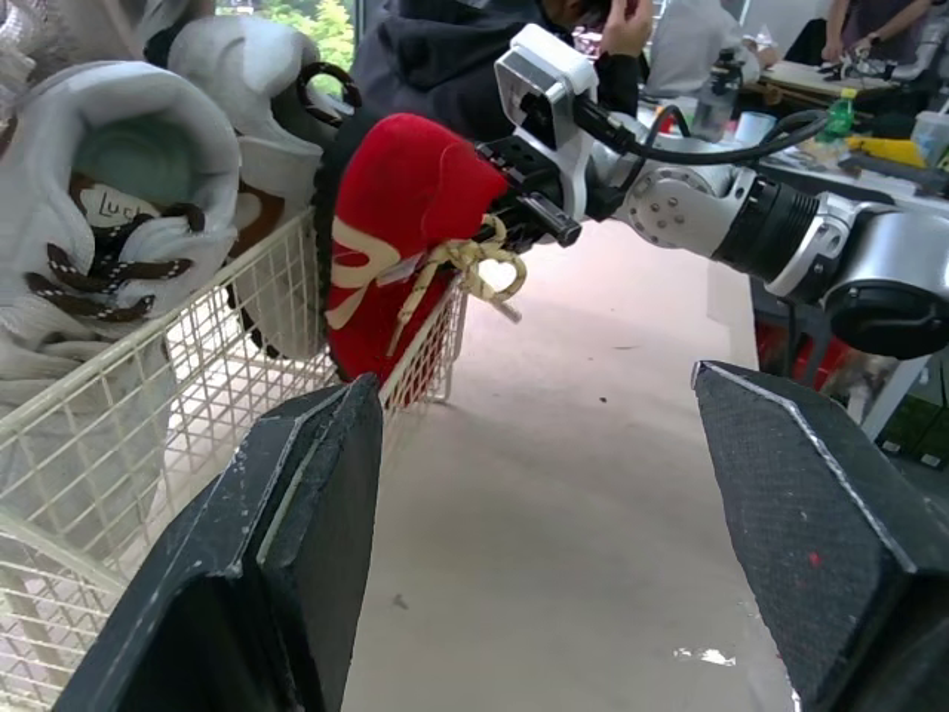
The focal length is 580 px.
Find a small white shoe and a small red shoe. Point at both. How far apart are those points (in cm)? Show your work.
Small white shoe: at (248, 63), depth ≈ 22.2 cm
Small red shoe: at (417, 189), depth ≈ 23.7 cm
Difference in the image plane ≈ 7.8 cm
Depth difference = 23.7 - 22.2 = 1.5 cm
Total distance = sqrt(difference in the image plane^2 + depth difference^2) = sqrt(7.8^2 + 1.5^2) = 7.9 cm
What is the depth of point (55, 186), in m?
0.15
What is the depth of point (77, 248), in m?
0.16
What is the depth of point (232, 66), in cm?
22.1
